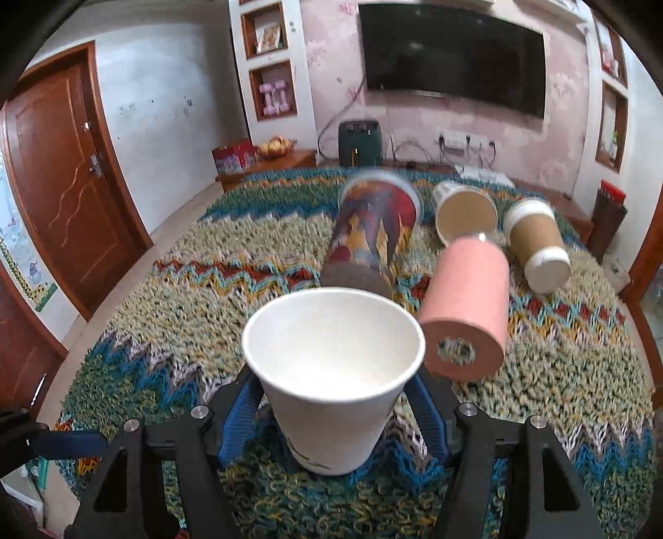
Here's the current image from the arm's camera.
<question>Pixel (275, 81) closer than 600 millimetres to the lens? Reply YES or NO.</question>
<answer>NO.</answer>
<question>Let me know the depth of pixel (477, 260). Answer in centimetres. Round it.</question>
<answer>15 centimetres.</answer>
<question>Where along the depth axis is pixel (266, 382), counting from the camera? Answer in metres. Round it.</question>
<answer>0.08 metres.</answer>
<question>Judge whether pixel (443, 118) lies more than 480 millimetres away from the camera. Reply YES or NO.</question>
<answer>YES.</answer>
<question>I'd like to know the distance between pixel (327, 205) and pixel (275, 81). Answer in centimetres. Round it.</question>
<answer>145 centimetres.</answer>
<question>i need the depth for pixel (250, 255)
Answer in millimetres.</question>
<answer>289 millimetres.</answer>
